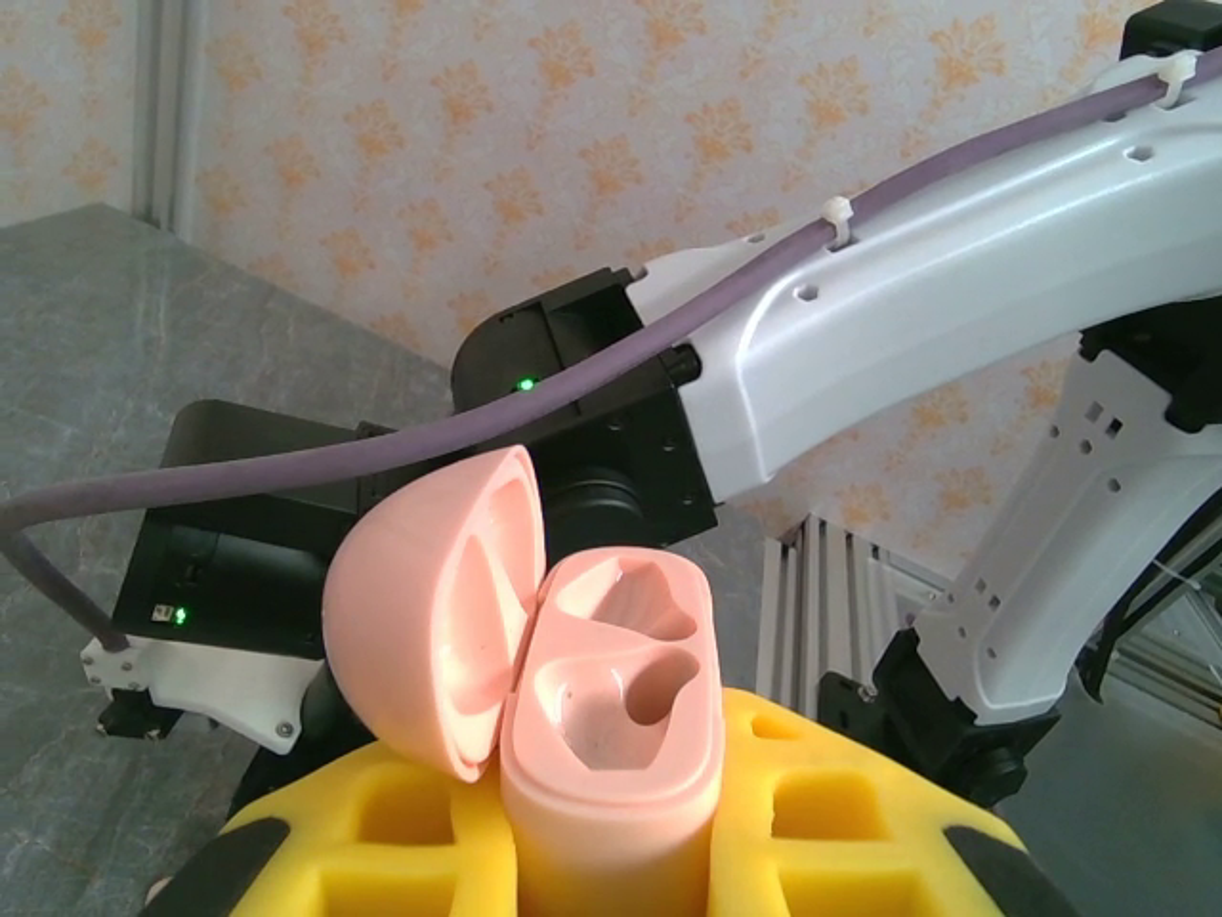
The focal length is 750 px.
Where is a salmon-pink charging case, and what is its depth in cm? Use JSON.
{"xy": [461, 654], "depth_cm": 6.7}
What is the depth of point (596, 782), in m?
0.06
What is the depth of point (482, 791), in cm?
6.7
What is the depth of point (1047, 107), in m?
0.56
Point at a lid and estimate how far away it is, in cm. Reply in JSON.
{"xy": [430, 593], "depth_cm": 6.0}
